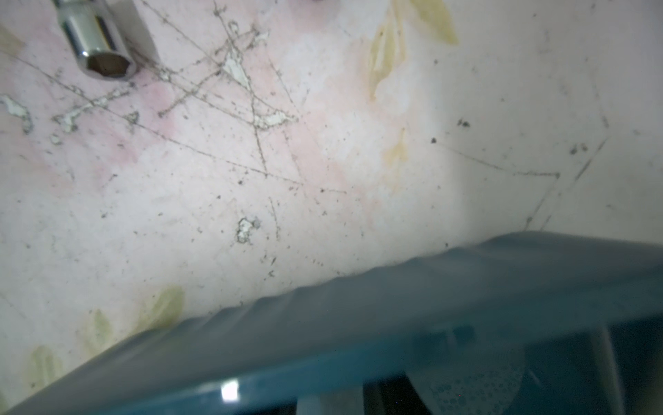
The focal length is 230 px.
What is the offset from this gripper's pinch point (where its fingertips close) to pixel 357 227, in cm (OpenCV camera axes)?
(1.2, -4.1, 0.5)

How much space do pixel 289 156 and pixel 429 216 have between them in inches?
2.52

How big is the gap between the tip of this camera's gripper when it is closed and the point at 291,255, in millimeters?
34

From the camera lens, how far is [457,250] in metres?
0.095

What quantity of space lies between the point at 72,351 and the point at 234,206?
100mm

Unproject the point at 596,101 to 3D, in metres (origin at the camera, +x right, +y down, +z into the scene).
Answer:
(0.110, -0.039, 0.095)

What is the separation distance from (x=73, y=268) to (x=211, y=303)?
0.065 meters

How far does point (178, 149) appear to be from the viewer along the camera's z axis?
0.329 feet

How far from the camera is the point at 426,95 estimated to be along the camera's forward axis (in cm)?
9.6

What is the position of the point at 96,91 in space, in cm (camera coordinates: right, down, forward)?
(-10.0, -4.5, 10.0)

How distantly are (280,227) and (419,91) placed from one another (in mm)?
79

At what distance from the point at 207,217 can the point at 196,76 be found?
5.6cm

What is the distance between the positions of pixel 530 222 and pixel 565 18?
0.078 m

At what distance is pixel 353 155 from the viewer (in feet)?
0.324

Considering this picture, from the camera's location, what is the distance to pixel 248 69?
9.8 centimetres

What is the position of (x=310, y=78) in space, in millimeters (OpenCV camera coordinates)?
(-7, -49, 97)

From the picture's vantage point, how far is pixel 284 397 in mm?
37

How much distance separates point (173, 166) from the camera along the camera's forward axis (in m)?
0.101

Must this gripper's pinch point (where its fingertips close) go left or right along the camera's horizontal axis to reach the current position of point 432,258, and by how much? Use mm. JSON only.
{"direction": "right", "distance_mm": 42}

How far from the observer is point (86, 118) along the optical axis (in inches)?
3.96

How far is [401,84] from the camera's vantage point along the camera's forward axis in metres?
0.096

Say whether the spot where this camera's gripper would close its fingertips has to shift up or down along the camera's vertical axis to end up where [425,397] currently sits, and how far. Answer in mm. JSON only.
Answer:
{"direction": "down", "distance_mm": 28}
